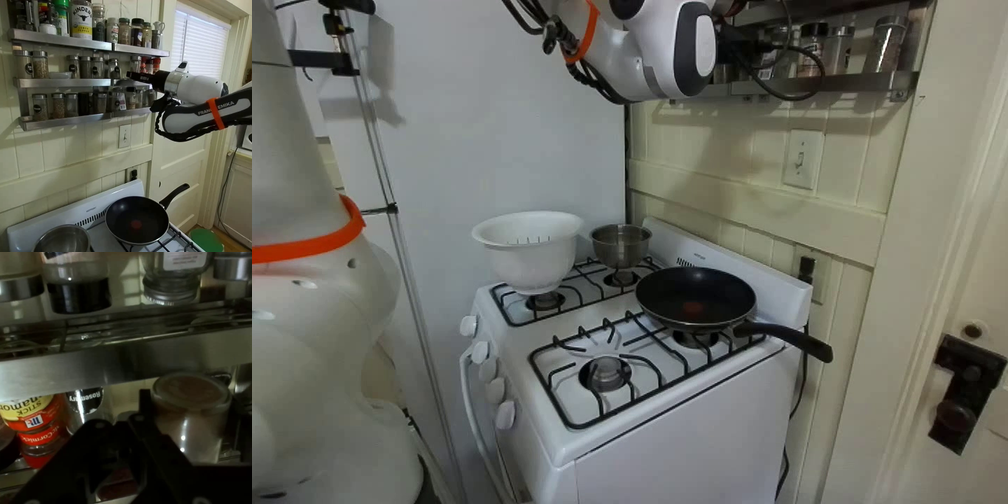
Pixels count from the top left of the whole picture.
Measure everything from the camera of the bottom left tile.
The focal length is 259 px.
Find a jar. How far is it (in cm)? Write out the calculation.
Location: (190, 423)
Opposite edges: (156, 409), (225, 424)
Span in the image = sqrt((225 - 156)^2 + (424 - 409)^2) = 71 px
Actual span ≈ 3.9 cm
Depth = focal length * actual span / span in the image = 259 * 3.9 / 71 = 14.2 cm
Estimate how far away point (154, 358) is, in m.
0.157
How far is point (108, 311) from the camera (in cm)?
22.4
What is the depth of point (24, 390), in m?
0.149
